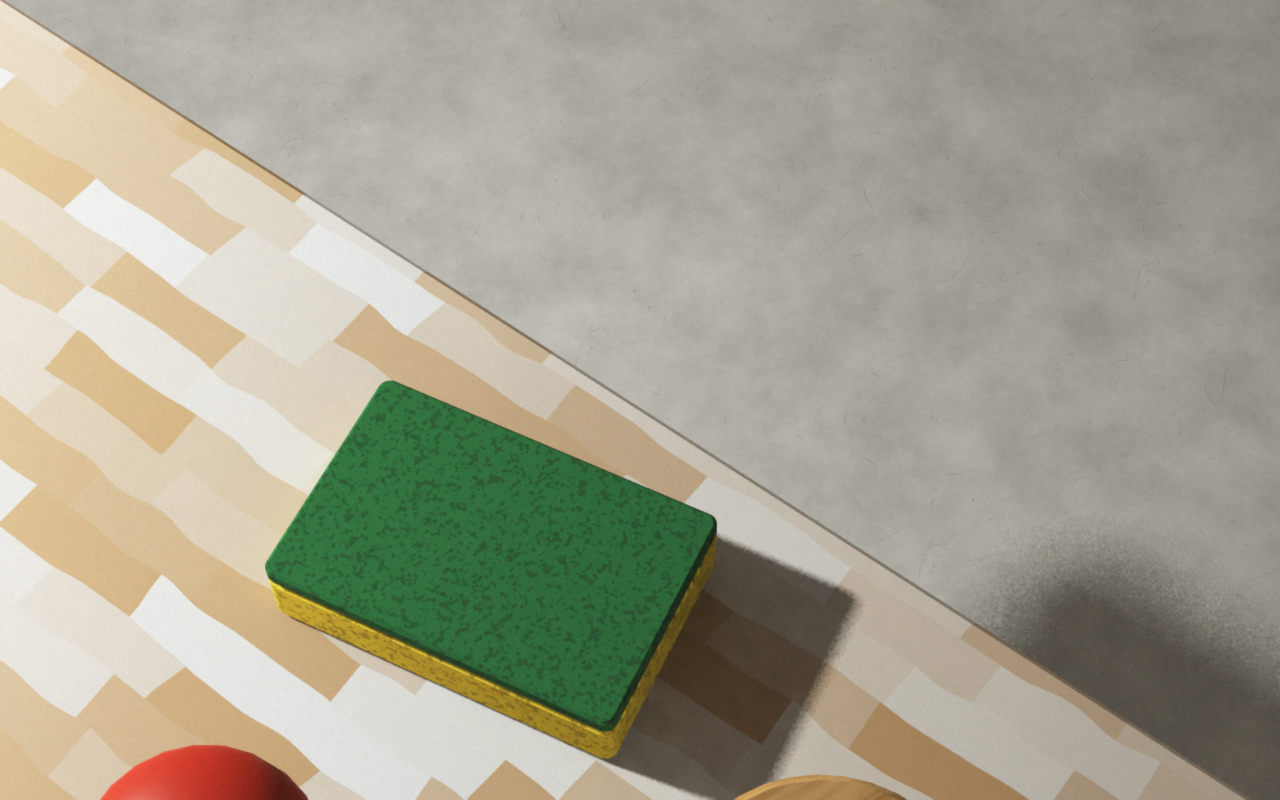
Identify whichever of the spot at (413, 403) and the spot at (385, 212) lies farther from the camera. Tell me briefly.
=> Looks like the spot at (385, 212).
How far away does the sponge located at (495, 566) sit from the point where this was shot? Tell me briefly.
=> 0.571 meters.
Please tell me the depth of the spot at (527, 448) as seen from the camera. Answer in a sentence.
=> The camera is 0.591 meters from the spot at (527, 448).
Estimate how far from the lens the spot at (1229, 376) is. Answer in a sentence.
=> It's about 1.487 meters away.
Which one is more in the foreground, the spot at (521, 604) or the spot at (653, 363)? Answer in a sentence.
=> The spot at (521, 604) sits closer.
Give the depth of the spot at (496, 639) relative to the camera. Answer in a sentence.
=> I'd say 0.560 meters.
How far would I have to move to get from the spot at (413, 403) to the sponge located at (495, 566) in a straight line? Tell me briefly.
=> About 0.058 meters apart.
